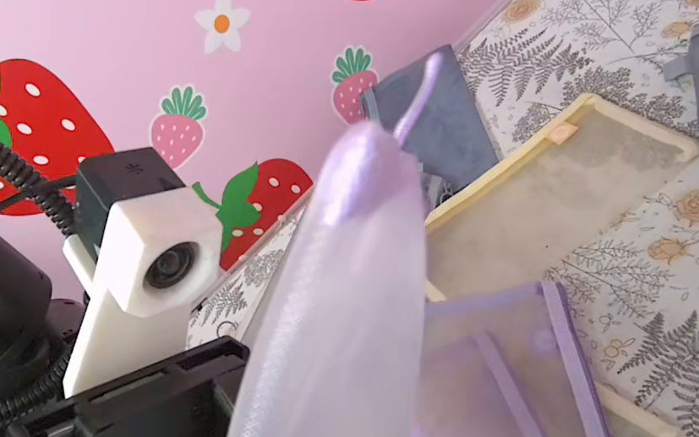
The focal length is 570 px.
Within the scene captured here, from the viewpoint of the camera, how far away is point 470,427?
453 millimetres

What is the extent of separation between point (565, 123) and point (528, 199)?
0.249 feet

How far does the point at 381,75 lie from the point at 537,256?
1.135 ft

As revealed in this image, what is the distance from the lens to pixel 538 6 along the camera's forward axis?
71.1 cm

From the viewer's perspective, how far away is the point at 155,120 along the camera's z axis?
0.64 metres

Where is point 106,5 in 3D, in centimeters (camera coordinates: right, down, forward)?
(-25.6, -20.8, 56.9)

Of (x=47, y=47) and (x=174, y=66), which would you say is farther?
(x=174, y=66)

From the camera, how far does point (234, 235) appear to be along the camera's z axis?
0.76m

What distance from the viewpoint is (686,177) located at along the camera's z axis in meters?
0.50

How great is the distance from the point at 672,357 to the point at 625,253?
86 mm

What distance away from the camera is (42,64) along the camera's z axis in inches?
21.97

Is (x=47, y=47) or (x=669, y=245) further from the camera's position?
(x=47, y=47)

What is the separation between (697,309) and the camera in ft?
1.43

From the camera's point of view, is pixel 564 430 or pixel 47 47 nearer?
pixel 564 430

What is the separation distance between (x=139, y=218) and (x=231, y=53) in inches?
20.37

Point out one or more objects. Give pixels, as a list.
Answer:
- mesh (330,336)

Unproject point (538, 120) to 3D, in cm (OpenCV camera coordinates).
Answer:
(17.2, -8.5, 60.9)

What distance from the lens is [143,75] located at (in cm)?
61.6
